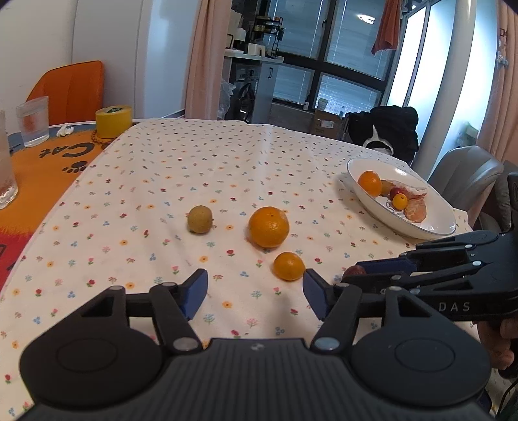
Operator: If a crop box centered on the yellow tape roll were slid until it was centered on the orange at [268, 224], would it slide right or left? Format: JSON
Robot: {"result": "right"}
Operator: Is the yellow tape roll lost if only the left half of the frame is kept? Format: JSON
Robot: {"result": "no"}
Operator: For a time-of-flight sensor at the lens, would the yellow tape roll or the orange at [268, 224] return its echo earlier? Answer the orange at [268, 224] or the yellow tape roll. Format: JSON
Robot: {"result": "the orange"}
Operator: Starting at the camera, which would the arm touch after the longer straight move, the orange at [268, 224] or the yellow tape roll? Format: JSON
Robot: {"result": "the yellow tape roll"}
